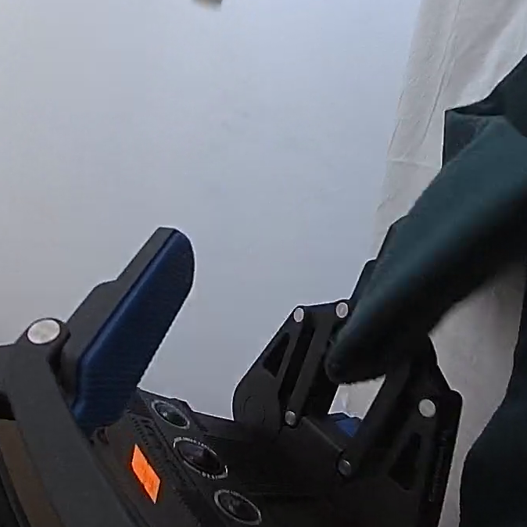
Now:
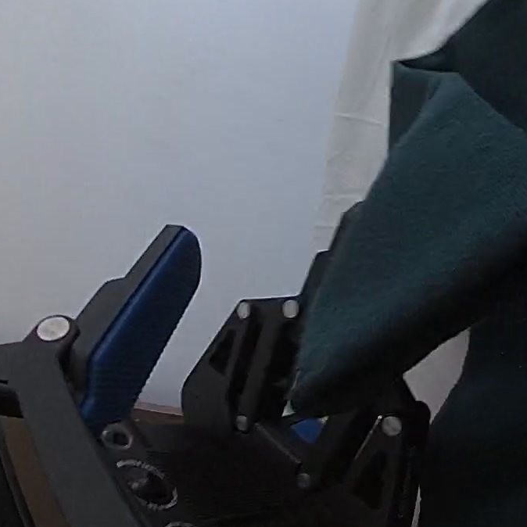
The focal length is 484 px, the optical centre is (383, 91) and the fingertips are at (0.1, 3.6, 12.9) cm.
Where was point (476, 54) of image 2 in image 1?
[522, 100]
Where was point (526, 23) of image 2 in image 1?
out of view
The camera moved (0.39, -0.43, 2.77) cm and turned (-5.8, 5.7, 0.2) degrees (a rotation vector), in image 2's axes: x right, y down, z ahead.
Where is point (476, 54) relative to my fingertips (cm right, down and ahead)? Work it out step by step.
In image 1: (522, 100)
Lens distortion: small
With the camera's turn undone = (522, 100) rotated by (5.8, -5.7, -0.2) degrees = (471, 51)
Disparity in x = 471 - 476 = -5 px, too small to triangulate
Depth by eye ≈ 34.0 cm
Right of the camera = (x - centre x) * depth / focal length = (476 - 383) * 34.0 / 484 = 6.5 cm
Down from the camera = (y - centre y) * depth / focal length = (54 - 91) * 34.0 / 484 = -2.6 cm
From the fingertips = (right, down, depth) - fingertips = (6.5, -2.6, 34.0) - (0.1, 3.6, 12.9) = (6.4, -6.2, 21.1) cm
Between the fingers? no
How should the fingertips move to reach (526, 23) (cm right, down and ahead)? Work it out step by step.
In image 1: out of view, so can't triangulate
Depth by eye ≈ 29.2 cm
Right of the camera ≈ 9.0 cm
Down from the camera ≈ -4.2 cm
From the fingertips = (right, down, depth) - fingertips = (9.0, -4.2, 29.2) - (0.1, 3.6, 12.9) = (8.9, -7.8, 16.3) cm
Between the fingers? no
